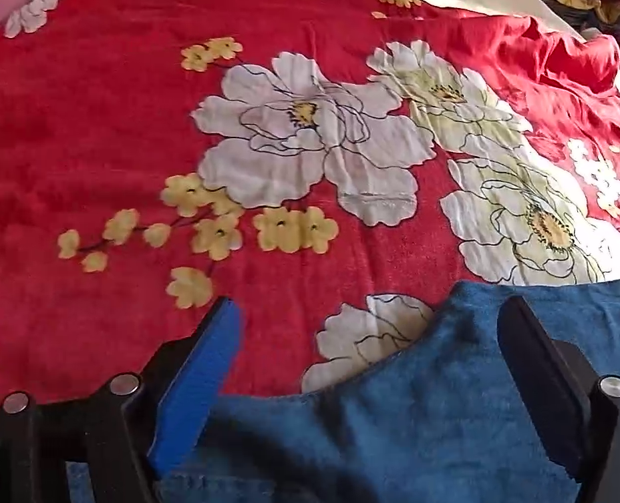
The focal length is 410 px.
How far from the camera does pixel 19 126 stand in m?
0.219

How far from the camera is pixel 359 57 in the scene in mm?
326

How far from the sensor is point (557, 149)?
0.324 m

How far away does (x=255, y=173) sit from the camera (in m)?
0.237

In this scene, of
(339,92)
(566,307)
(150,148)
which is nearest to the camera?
(566,307)

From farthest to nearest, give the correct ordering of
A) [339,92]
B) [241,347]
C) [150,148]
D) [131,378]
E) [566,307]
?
[339,92], [150,148], [566,307], [241,347], [131,378]

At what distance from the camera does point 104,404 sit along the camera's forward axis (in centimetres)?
7.1

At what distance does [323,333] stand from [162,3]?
1.262 ft

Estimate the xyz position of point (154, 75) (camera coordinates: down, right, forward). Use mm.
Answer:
(-119, -113, 256)

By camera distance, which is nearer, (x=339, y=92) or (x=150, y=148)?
(x=150, y=148)

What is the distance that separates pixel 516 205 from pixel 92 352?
274 millimetres

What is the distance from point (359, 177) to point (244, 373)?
13.5 cm

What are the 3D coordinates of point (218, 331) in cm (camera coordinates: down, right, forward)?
(2.1, -2.4, 10.3)

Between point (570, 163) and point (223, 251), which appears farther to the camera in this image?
point (570, 163)

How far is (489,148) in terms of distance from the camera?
0.294m

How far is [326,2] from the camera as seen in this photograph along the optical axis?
0.383 m

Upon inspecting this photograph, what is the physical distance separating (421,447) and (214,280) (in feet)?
0.396

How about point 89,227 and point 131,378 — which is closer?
point 131,378

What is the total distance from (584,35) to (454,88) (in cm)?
140.0

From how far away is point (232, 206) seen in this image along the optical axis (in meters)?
0.222

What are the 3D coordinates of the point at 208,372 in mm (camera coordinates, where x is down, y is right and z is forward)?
(29, -25, 94)

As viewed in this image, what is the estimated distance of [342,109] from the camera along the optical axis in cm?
27.8

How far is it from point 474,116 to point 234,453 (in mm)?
306
